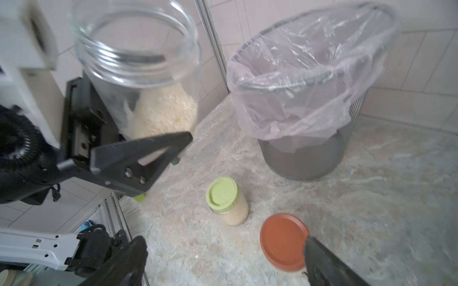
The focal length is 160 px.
### With the picture turned half a revolution, where would the rust-red lid at x=285, y=232 lie relative to the gripper, left or right?
Left.

### Would pushing the rust-red lid at x=285, y=232 toward the gripper mean moving it rightward in the camera's view?
No.

